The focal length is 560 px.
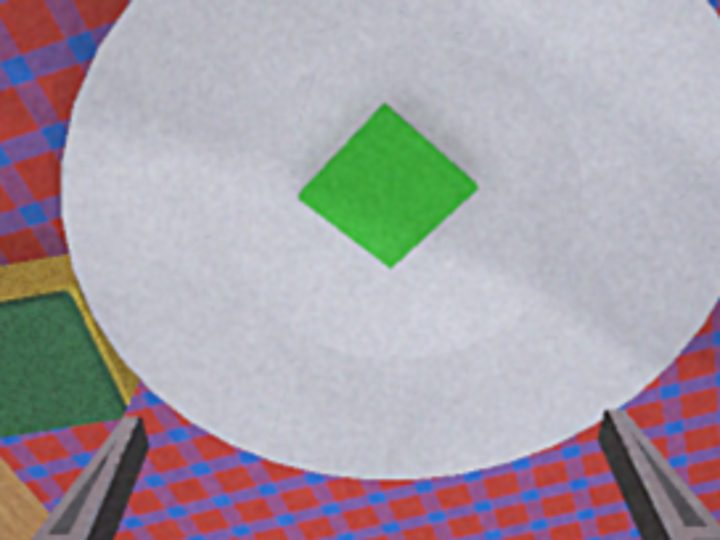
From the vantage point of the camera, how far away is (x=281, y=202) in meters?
0.214

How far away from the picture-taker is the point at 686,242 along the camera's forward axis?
0.694ft

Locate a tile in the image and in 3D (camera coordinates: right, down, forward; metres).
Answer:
(387, 186), at (0.010, -0.031, 0.205)

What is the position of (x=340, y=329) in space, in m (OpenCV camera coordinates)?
(-0.008, 0.024, 0.249)

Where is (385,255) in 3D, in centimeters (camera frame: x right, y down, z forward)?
(1.0, -0.7, 22.2)

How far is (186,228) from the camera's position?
0.214m

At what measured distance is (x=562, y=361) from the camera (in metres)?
0.250

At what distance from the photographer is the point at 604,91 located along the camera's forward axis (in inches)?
7.34

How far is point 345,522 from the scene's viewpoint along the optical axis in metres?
0.328

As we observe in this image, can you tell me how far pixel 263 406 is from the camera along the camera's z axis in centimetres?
25.5

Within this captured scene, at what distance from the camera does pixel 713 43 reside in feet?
0.539

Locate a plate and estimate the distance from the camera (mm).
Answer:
[493,78], 188 mm
